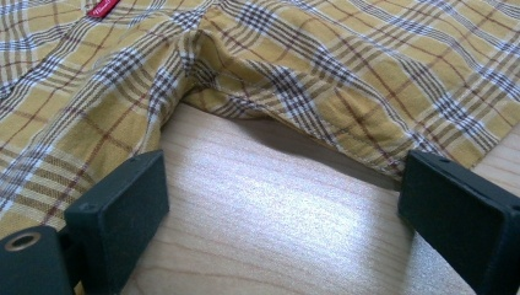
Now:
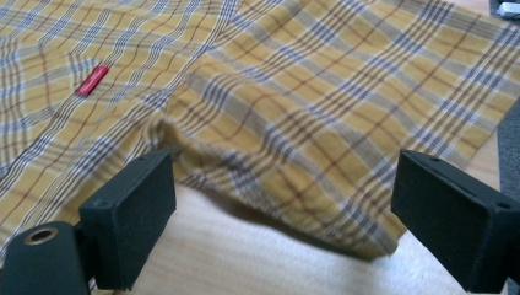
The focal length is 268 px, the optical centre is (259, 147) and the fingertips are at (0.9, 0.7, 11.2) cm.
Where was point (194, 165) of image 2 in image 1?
[233, 88]
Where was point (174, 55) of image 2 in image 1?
out of view
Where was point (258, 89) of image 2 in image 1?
[305, 13]
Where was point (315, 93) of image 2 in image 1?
[365, 26]
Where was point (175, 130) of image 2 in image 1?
[215, 44]
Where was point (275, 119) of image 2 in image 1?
[328, 42]
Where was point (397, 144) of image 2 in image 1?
[461, 79]
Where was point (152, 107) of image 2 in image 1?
[183, 26]
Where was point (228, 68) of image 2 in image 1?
out of view
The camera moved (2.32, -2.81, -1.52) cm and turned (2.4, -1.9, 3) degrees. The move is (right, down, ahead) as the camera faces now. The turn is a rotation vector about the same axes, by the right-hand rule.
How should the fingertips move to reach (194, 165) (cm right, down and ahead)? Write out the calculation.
Same point in image 1: (233, 88)
Lens distortion: small
Without the rotation = (233, 88) rotated by (-2.4, 1.9, -3) degrees = (239, 101)
Parallax in y = 101 - 165 = -64 px
Pixels from centre = 101 - 147 = -46 px
Depth = (focal length · move down - pixels from centre · move ahead) / parallax = (268 · (-2.81) - (-46) · (-1.52)) / (-64) = (-753.08 - 69.92) / (-64) = -823 / (-64) = 12.9 cm
Right of the camera = (x - centre x) · depth / focal length = (194 - 259) · 12.9 / 268 = -3.1 cm
Down from the camera = (y - centre y) · depth / focal length = (165 - 147) · 12.9 / 268 = 0.9 cm
From the fingertips = (right, down, depth) - fingertips = (-3.1, 0.9, 12.9) - (0.9, 0.7, 11.2) = (-4.0, 0.2, 1.7) cm
Between the fingers? no
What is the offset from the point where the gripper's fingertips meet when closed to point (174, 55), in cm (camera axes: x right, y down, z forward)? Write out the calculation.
Same point in image 1: out of view, so can't triangulate
Estimated depth ≈ 17.1 cm
Right of the camera = (x - centre x) · depth / focal length = (174 - 259) · 17.1 / 268 = -5.4 cm
Down from the camera = (y - centre y) · depth / focal length = (55 - 147) · 17.1 / 268 = -5.9 cm
From the fingertips = (right, down, depth) - fingertips = (-5.4, -5.9, 17.1) - (0.9, 0.7, 11.2) = (-6.3, -6.6, 5.9) cm
Between the fingers? no
